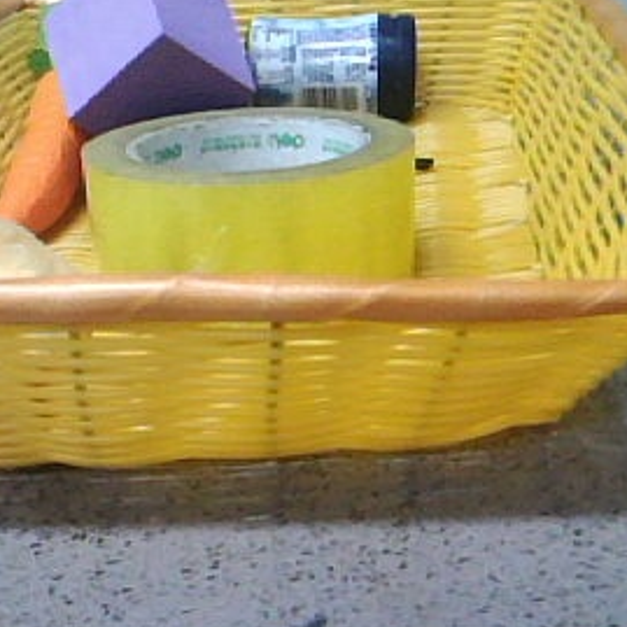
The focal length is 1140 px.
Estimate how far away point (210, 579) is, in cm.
26.6
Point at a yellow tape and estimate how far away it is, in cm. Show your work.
Location: (250, 192)
Endpoints: (86, 186), (412, 195)
Apparent size = √((412 − 86)² + (195 − 186)²) = 326 px
Actual size ≈ 10.4 cm
Distance from the camera = focal length × actual size / apparent size = 1140 × 10.4 / 326 = 36.4 cm
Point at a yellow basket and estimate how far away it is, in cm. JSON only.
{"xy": [141, 390], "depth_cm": 28.2}
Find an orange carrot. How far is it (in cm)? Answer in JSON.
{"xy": [40, 157], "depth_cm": 47.0}
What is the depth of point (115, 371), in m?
0.276
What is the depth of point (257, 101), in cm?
53.8
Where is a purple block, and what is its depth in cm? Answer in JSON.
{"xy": [150, 33], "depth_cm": 45.9}
